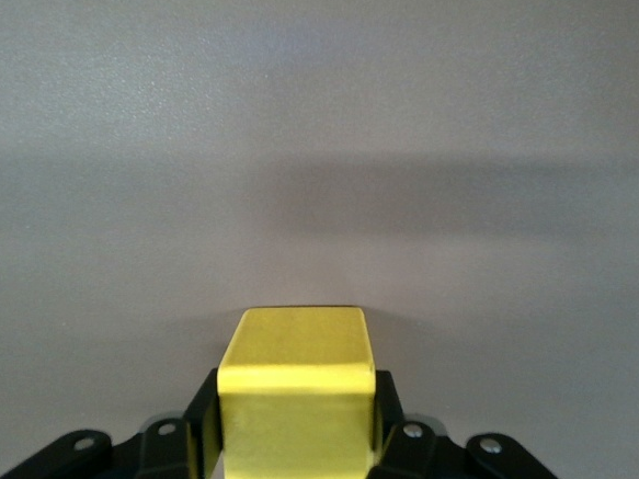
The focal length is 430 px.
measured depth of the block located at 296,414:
5 inches
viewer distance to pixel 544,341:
7 inches
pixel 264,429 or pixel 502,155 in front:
Pixel 264,429
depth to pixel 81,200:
7 inches
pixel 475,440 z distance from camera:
4 inches
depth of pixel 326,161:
6 inches
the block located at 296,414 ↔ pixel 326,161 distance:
4 inches
